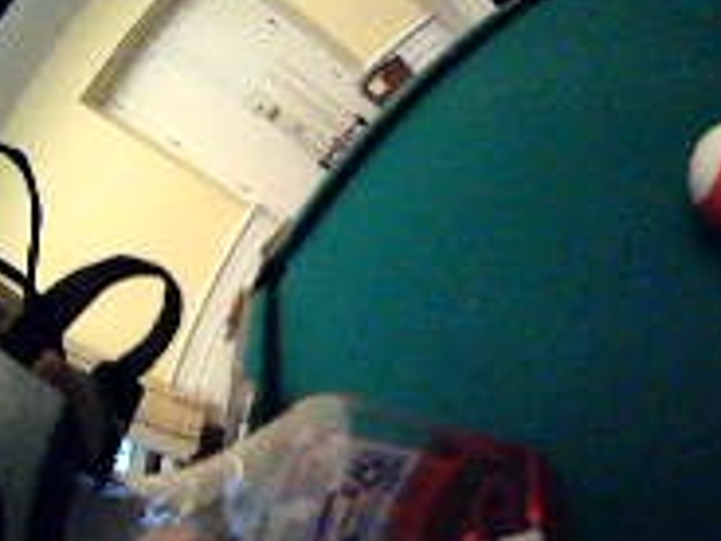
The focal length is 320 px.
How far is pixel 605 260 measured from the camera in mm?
146

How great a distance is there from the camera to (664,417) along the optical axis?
8.0cm

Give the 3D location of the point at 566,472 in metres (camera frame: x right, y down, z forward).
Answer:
(0.091, 0.092, 0.104)

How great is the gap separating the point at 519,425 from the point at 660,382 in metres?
0.077

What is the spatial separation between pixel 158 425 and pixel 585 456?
93.63 inches

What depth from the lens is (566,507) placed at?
9.3 centimetres

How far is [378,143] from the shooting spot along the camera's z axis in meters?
0.667

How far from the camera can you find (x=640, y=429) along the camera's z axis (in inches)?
3.40

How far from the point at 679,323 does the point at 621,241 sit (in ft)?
0.213

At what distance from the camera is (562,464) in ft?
0.354

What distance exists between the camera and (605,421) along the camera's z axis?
0.103 metres

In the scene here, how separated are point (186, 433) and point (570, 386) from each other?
90.38 inches

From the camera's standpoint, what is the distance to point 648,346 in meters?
0.102

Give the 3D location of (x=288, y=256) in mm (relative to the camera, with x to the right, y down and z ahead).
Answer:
(-167, -33, 732)

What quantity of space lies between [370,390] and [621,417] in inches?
7.71

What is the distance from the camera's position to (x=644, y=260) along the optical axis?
0.123 meters

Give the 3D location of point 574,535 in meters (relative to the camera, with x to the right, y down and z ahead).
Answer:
(0.087, 0.113, 0.082)
